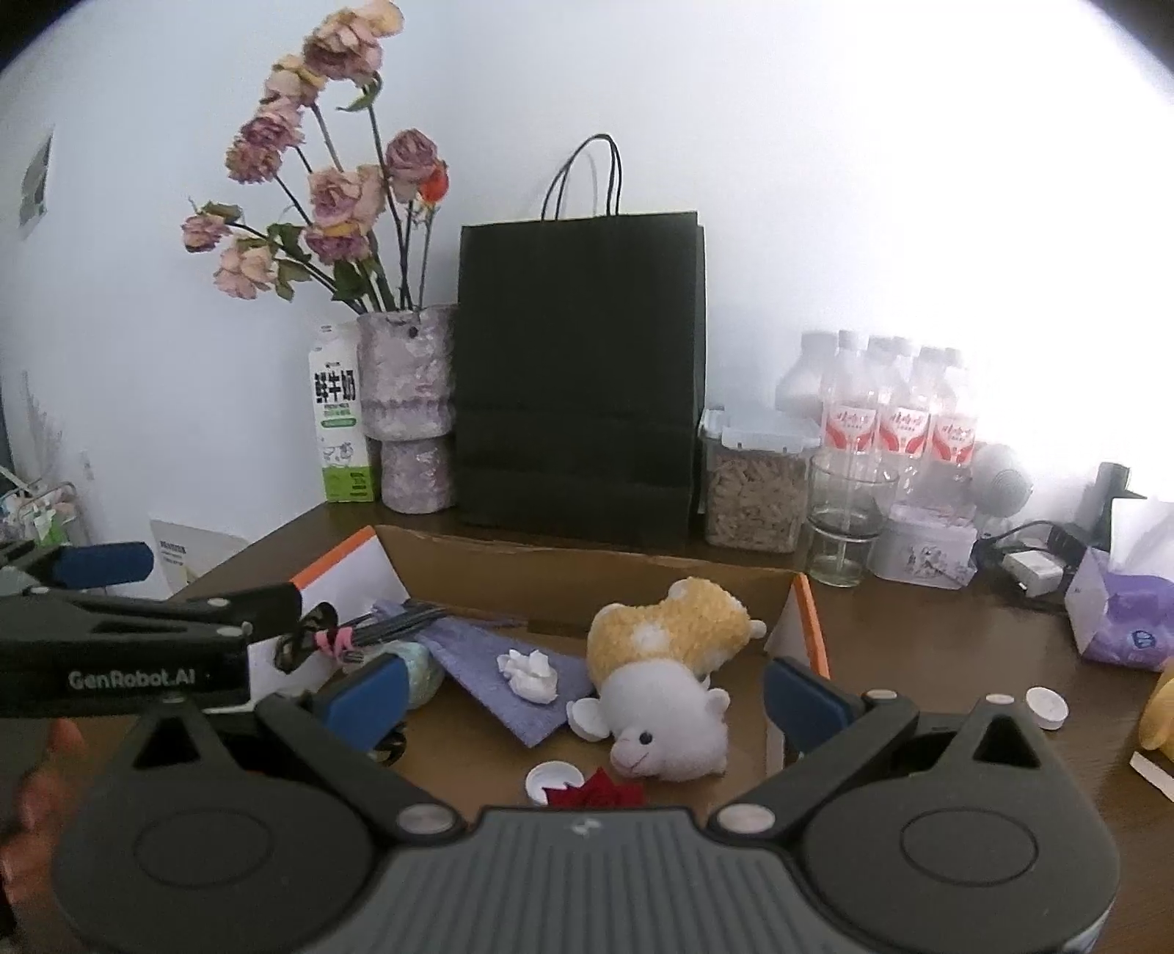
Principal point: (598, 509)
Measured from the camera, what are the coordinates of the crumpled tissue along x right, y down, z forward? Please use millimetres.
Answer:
(-37, 87, 323)
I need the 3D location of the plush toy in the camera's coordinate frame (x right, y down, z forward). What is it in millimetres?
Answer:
(41, 81, 284)
